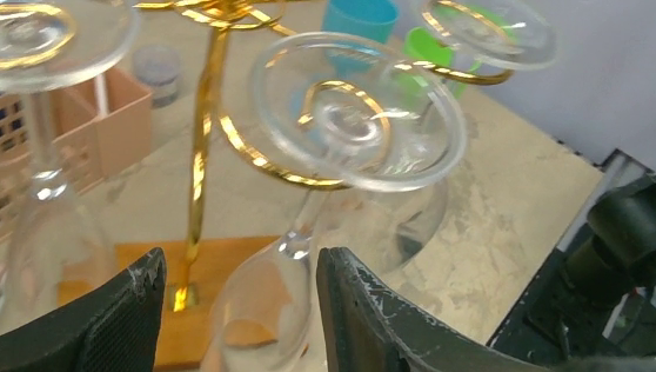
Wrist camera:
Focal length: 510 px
In this image, the depth of the spot at pixel (x=225, y=264) is roughly 48 cm.
The depth of the spot at pixel (x=9, y=219) is 44 cm.
A string stretched from the spot at pixel (x=341, y=117) to the spot at pixel (x=611, y=154) would measure 78 cm.
A straight line from the spot at pixel (x=225, y=264) to the spot at pixel (x=560, y=318) would be 36 cm long.
From the lens, the spot at pixel (x=544, y=228) is about 66 cm away.
The extra depth of the spot at pixel (x=611, y=154) over the spot at pixel (x=560, y=318) is 25 cm.
The estimated depth of the spot at pixel (x=341, y=117) from the camera is 16 cm.
In camera coordinates, the spot at pixel (x=295, y=110) has a depth of 15 cm.
